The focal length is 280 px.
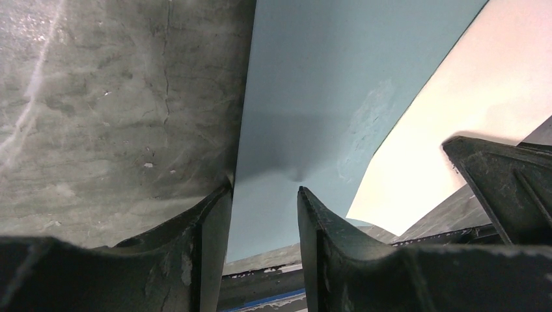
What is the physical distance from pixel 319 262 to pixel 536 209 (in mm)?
161

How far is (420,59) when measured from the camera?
133 millimetres

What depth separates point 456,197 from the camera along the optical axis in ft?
0.94

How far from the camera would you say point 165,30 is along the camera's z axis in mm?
88

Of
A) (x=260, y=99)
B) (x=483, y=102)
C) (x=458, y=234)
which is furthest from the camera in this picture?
(x=458, y=234)

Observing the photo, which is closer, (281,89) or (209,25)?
(209,25)

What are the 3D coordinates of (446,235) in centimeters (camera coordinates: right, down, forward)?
(22.6, 10.3, 36.8)

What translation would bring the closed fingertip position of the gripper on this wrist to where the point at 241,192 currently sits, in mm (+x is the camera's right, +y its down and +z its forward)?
(-12, 1, 3)

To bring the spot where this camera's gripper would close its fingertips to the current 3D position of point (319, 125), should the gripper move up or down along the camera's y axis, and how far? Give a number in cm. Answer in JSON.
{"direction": "up", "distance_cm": 3.4}

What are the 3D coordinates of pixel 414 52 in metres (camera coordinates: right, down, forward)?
(0.064, -0.049, 0.129)

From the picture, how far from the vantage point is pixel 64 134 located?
0.326 feet

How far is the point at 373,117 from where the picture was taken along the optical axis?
0.490ft

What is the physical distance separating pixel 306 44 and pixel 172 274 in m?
0.09

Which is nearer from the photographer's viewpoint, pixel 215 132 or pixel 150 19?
pixel 150 19

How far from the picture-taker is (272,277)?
0.25 metres

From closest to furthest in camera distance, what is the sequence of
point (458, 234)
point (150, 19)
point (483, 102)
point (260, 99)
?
point (150, 19)
point (260, 99)
point (483, 102)
point (458, 234)

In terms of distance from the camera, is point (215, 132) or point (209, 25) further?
point (215, 132)

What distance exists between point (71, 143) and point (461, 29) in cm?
17.1

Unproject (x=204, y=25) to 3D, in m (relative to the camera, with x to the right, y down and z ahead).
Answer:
(-0.023, -0.044, 0.092)

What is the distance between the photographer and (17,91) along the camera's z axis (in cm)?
8.5

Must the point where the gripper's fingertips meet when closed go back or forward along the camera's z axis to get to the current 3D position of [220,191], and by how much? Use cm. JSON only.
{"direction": "back", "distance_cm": 2.1}

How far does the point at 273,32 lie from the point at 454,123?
125mm

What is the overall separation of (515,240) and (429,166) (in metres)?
0.06

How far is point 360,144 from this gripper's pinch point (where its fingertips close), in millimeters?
61

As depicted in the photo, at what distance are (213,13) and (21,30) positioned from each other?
0.05 metres

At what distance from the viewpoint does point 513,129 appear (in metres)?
0.16

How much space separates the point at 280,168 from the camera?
15.1 cm
